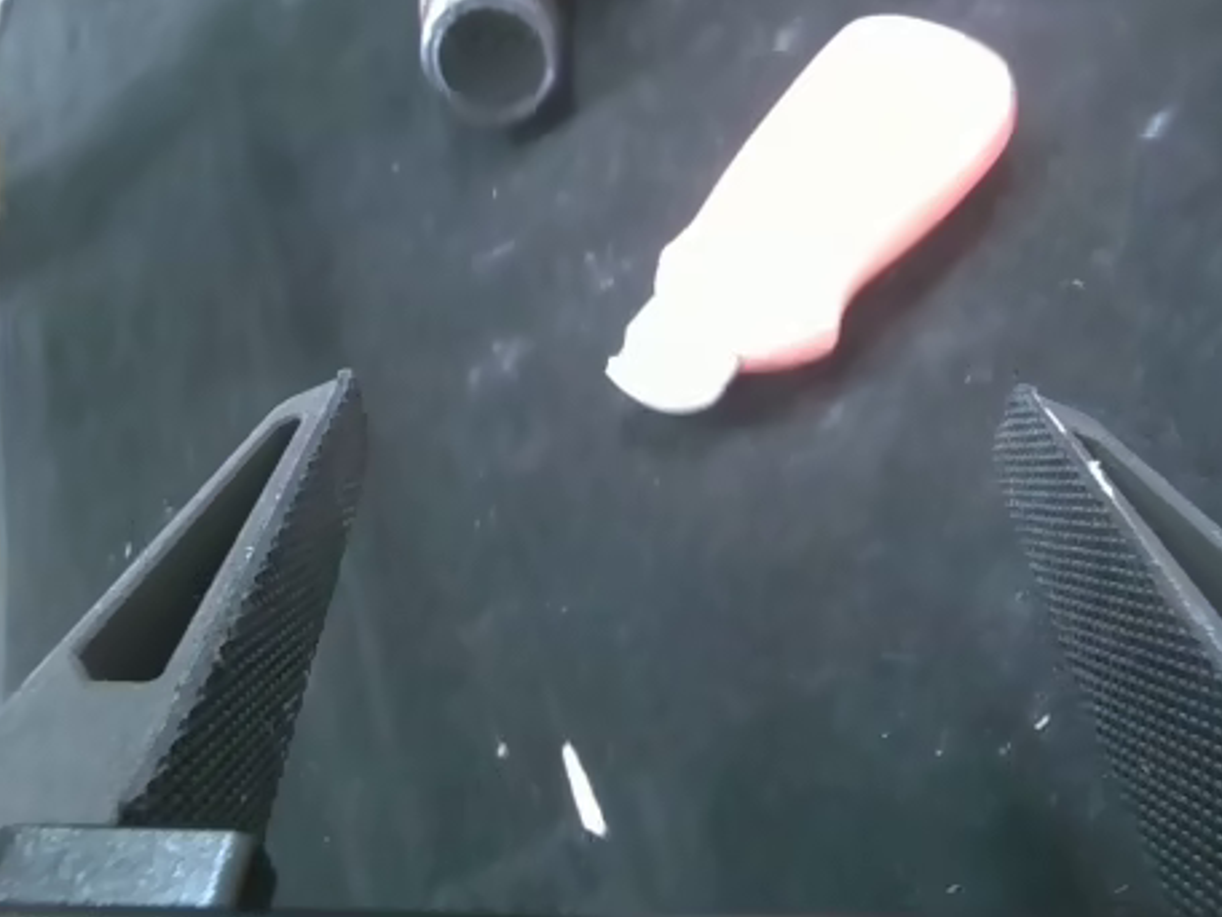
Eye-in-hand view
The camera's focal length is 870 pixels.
Prompt: Sanity check: how long is the pink squeeze bottle really? A rough figure will do.
Response: Roughly 120 mm

